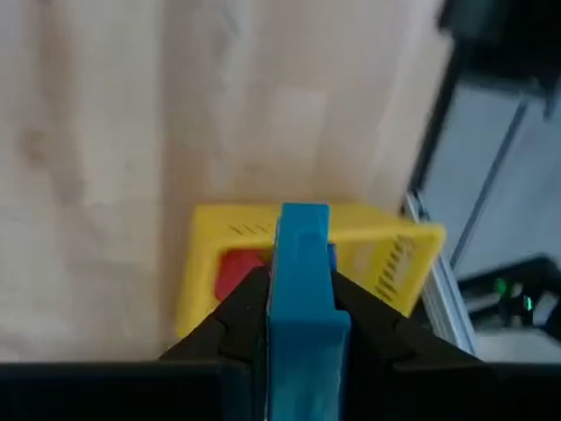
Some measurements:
between the spot at pixel column 423, row 62 and the spot at pixel column 226, row 343 which is further from camera
Return JSON.
Answer: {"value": "spot at pixel column 423, row 62"}
What is the distance between the yellow basket at column 392, row 253 and the spot at pixel column 226, row 343, measured point to point? (Unit: centimetres) Return JSON.
Answer: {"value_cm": 19.9}
Estimate how far from the lens the yellow basket at column 392, row 253 is. (Unit: centimetres) Return JSON.
Answer: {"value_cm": 24.6}
Is it the case that the spot at pixel column 105, row 237 lies farther from the camera than the spot at pixel column 295, row 135? Return JSON.
Answer: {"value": false}
Which has the larger depth value, the spot at pixel column 399, row 124 or the spot at pixel column 91, row 253? Return JSON.
Answer: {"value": "spot at pixel column 399, row 124"}
Quick one: depth of the spot at pixel column 418, row 95? (Unit: centimetres) Return JSON.
Answer: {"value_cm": 24.5}
If I drew a straight line from the spot at pixel column 418, row 95 to the spot at pixel column 105, row 237, how long would it be? (Unit: centimetres) Return JSON.
Answer: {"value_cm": 20.4}
Length of the straight line joining the spot at pixel column 295, row 135 and the spot at pixel column 91, row 253? (Unit: centimetres) Return JSON.
Answer: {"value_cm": 12.3}
